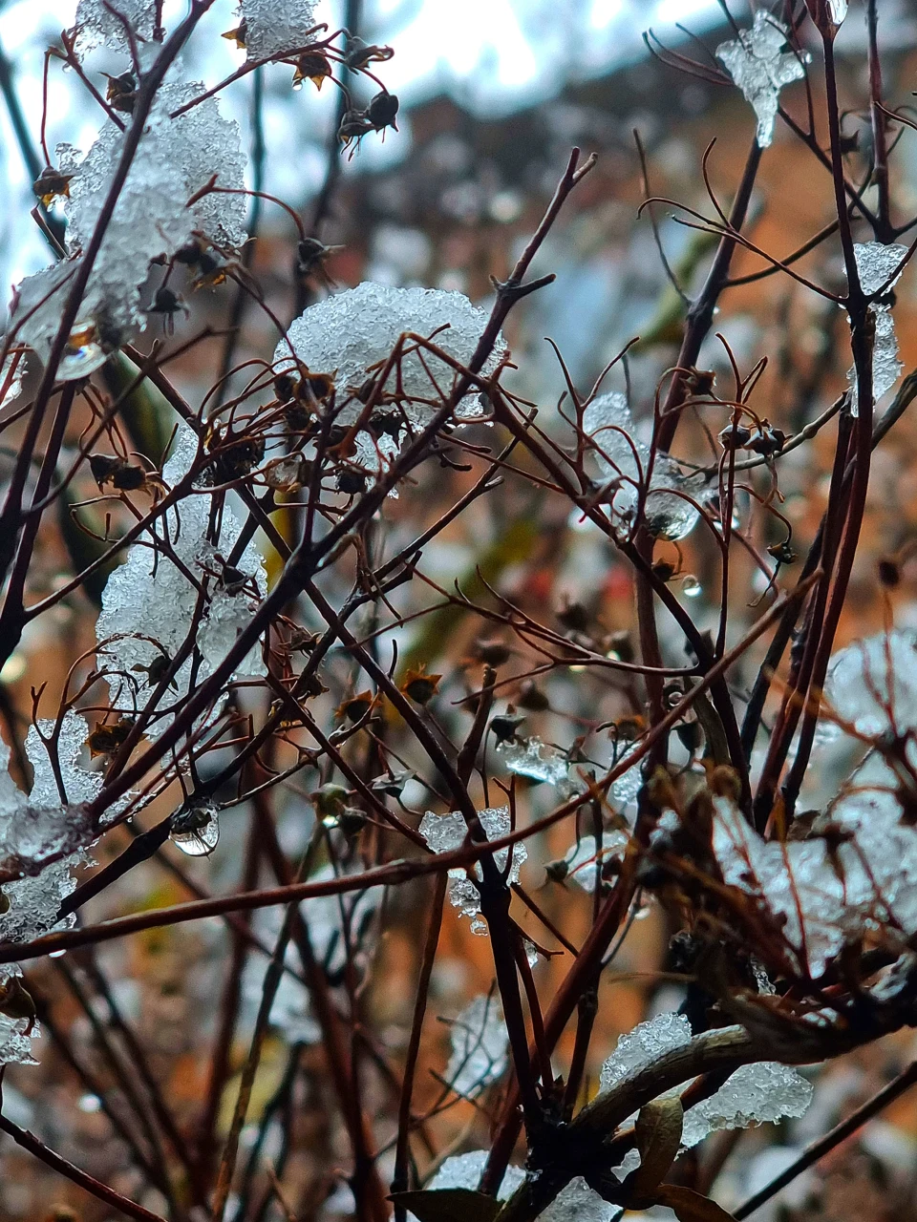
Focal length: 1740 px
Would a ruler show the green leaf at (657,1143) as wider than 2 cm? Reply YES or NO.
NO
